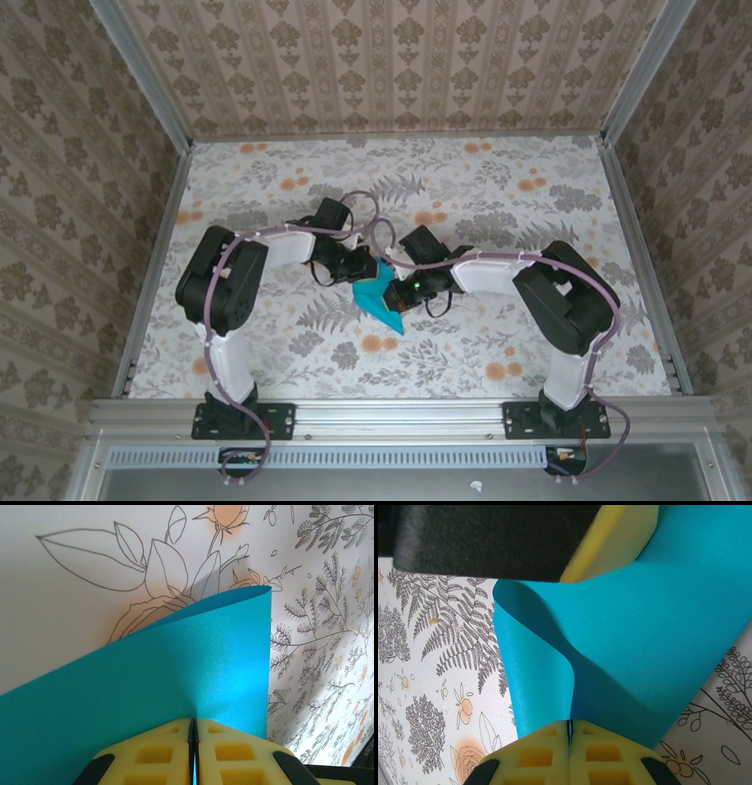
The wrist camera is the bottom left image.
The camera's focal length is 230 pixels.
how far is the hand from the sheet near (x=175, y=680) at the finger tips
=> About 2.8 cm
